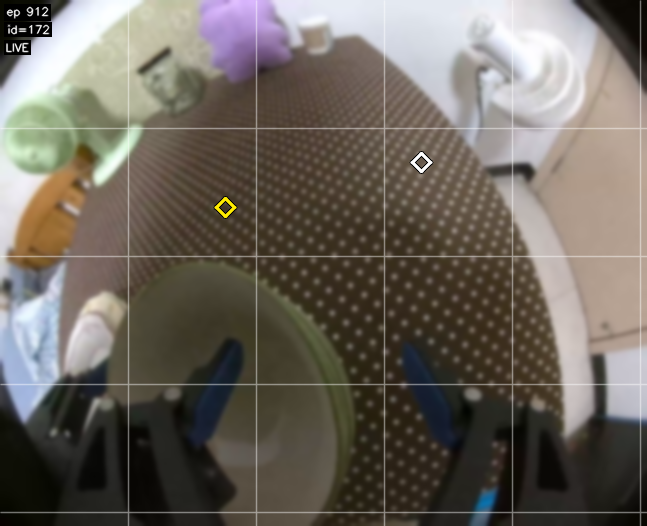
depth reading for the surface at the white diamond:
7.9 in
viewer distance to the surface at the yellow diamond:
9.0 in
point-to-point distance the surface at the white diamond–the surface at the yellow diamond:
7.6 in
